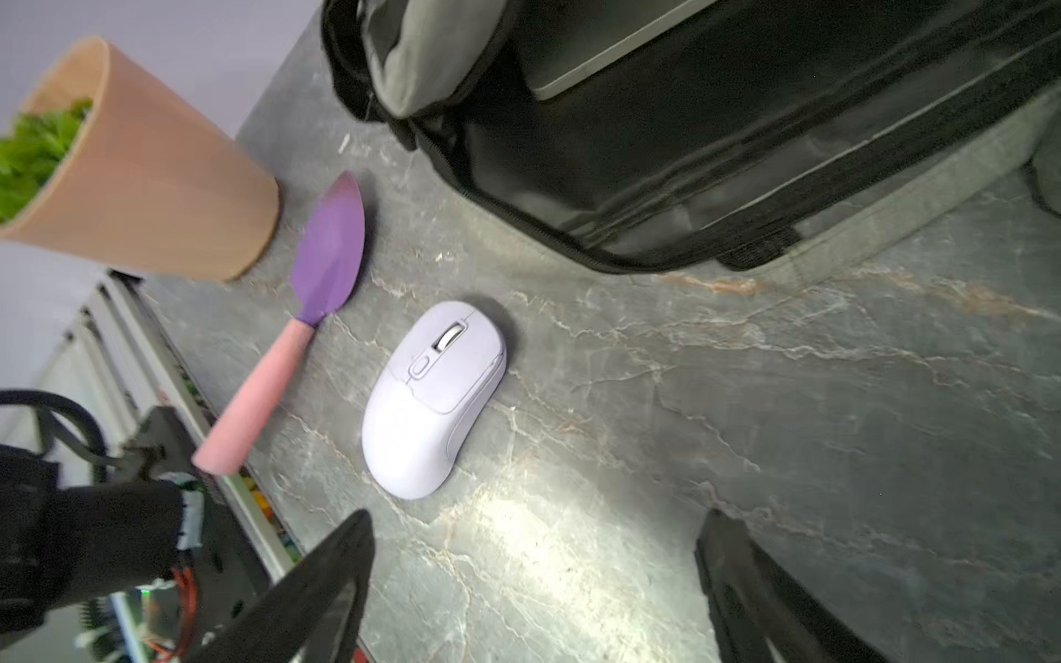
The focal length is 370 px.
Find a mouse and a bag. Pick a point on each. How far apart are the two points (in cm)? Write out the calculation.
Mouse: pixel (444, 371), depth: about 19.5 cm
Bag: pixel (775, 104), depth: about 17.3 cm
Gap across the image: about 19.8 cm
Depth gap = 19.5 - 17.3 = 2.2 cm
Total distance = sqrt(gap across the image^2 + depth gap^2) = sqrt(19.8^2 + 2.2^2) = 19.9 cm
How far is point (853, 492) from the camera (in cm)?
15.0
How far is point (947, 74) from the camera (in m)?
0.15
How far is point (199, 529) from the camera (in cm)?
26.2
